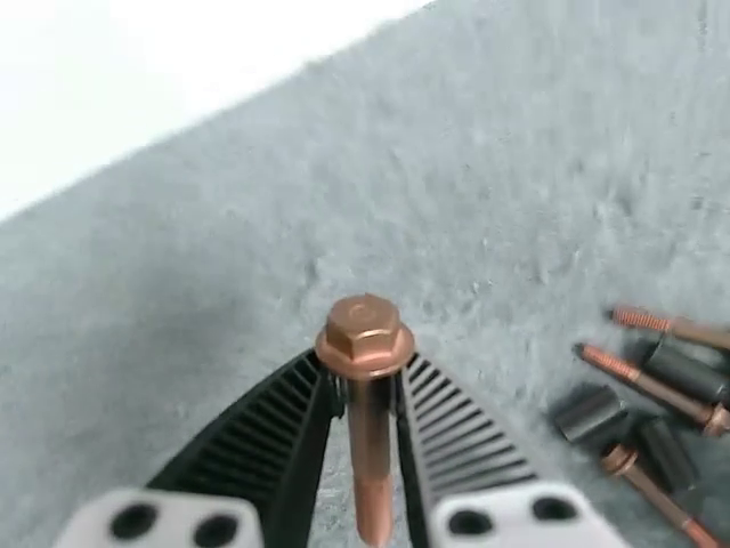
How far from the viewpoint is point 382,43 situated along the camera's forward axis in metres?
0.363

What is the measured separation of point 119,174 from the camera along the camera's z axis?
0.403m

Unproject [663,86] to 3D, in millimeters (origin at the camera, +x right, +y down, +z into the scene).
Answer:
(177, -112, 309)

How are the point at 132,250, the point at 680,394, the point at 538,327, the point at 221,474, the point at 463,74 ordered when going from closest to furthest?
1. the point at 221,474
2. the point at 680,394
3. the point at 538,327
4. the point at 463,74
5. the point at 132,250

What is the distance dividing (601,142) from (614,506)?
0.680 ft

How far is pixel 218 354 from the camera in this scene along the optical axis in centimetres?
35.4

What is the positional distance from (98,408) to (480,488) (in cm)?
36.2

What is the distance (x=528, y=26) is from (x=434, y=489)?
1.093 ft

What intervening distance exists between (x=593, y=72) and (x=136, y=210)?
33.4 centimetres

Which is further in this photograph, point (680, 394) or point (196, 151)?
point (196, 151)

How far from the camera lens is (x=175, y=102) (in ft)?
1.283

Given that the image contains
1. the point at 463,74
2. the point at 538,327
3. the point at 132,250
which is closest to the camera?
the point at 538,327

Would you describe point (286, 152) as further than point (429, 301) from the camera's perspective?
Yes

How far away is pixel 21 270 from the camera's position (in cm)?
41.2

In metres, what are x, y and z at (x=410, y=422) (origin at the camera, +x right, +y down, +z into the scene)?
(0.009, 0.029, 0.102)

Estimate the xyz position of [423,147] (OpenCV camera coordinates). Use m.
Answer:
(0.038, -0.084, 0.343)

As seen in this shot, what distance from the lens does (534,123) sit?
0.326 m

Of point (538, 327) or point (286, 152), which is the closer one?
point (538, 327)

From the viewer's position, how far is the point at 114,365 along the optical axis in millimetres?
374

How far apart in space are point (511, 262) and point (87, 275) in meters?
0.313

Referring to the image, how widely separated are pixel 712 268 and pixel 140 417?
371 mm

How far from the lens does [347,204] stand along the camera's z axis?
0.350 metres

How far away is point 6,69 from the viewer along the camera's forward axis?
0.321 meters
